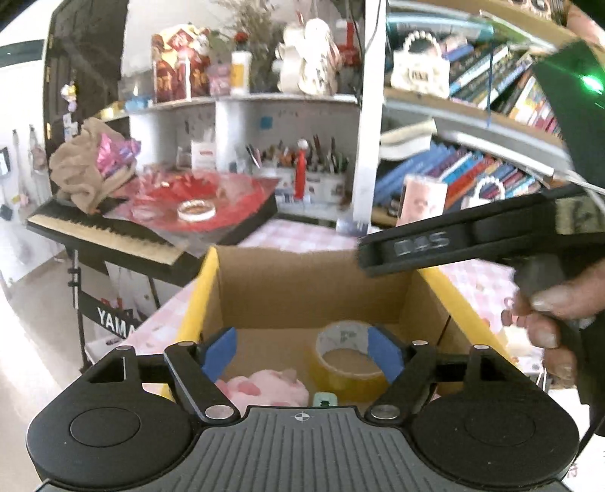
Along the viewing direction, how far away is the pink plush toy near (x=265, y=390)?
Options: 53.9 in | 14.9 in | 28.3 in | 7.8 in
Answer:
7.8 in
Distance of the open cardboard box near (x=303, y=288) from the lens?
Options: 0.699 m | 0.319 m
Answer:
0.319 m
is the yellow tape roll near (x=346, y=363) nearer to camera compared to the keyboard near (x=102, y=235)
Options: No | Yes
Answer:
Yes
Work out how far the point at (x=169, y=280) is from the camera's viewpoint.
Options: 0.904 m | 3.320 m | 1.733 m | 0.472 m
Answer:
0.472 m
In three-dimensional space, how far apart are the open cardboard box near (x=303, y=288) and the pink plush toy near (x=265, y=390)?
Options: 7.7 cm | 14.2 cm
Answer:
14.2 cm
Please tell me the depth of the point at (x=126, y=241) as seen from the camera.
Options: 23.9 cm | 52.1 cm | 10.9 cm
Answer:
52.1 cm
